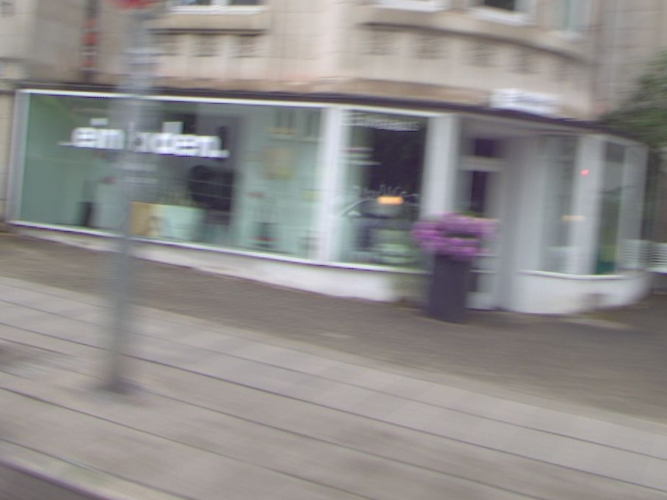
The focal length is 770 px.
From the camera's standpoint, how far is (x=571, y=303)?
31.6 ft

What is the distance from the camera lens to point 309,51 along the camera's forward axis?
10540 millimetres

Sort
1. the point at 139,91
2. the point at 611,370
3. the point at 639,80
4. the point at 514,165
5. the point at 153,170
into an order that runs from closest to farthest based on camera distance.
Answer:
the point at 139,91 < the point at 611,370 < the point at 514,165 < the point at 153,170 < the point at 639,80

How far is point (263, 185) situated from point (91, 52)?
376 cm

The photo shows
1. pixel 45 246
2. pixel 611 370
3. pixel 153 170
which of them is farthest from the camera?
pixel 153 170

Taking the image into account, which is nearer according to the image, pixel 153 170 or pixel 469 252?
pixel 469 252

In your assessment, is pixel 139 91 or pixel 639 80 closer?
pixel 139 91

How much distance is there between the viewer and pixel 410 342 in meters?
7.44

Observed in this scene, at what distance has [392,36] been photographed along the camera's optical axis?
31.4 ft

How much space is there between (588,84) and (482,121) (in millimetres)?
2660

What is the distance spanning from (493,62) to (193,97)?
14.6ft

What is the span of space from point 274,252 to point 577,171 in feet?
14.7

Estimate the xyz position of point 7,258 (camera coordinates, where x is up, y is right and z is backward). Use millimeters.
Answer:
(-87, -3995, -9934)

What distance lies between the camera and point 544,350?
7.58 meters

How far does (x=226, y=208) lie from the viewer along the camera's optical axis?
46.9 feet

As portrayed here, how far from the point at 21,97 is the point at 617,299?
8.74 m

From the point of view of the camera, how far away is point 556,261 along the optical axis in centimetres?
1029

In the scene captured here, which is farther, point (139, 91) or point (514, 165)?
point (514, 165)

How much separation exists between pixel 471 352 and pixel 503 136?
358 cm

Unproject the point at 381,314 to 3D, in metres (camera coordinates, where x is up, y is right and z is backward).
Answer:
(-0.70, 0.57, -8.76)

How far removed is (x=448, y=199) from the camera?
10499 mm

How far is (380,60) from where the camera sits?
31.6 ft

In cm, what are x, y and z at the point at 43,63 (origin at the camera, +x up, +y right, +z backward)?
(264, -419, -1153)
